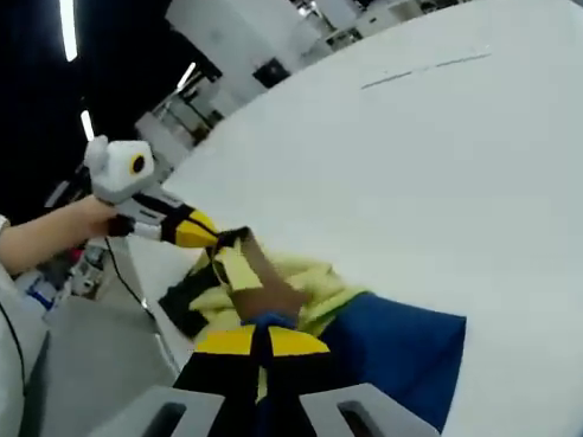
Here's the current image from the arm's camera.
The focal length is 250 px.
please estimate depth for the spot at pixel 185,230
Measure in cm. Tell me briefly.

That's 25.8 cm.

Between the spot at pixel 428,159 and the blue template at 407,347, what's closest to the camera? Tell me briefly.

That's the blue template at 407,347.

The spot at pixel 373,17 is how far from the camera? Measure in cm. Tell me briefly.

It's roughly 158.8 cm from the lens.

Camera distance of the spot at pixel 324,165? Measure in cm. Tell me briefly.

About 34.3 cm from the camera.

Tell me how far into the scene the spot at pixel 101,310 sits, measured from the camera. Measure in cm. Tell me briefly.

It's 31.4 cm away.

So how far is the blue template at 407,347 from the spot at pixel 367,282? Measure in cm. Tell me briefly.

6.8 cm or so.

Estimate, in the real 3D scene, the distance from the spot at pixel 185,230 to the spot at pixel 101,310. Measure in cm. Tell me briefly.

~25.4 cm

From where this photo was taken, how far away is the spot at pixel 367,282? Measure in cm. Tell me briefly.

About 18.0 cm from the camera.

